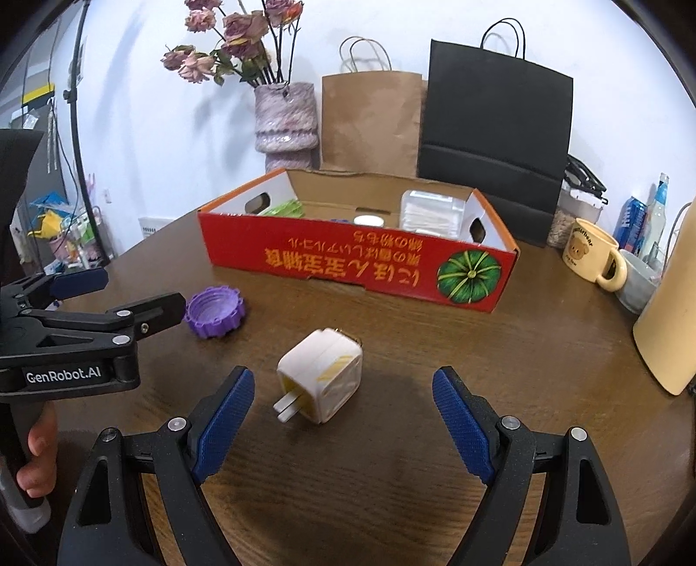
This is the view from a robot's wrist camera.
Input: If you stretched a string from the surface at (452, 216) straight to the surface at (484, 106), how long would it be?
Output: 21 cm
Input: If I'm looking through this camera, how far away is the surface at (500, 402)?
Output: 16 cm
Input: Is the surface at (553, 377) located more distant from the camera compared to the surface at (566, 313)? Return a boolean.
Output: false
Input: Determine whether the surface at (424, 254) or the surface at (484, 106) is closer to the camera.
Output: the surface at (424, 254)
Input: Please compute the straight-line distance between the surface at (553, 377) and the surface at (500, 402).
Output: 7 cm
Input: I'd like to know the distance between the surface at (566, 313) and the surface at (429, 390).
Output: 22 cm
